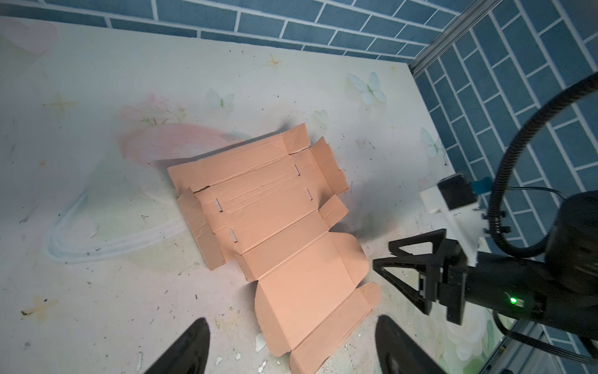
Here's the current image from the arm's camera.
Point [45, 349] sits 20.1 cm from the camera.
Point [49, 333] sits 20.5 cm from the camera.
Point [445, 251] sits 24.5 cm from the camera.
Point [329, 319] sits 32.0 cm from the camera.
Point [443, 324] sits 41.9 cm from the camera.
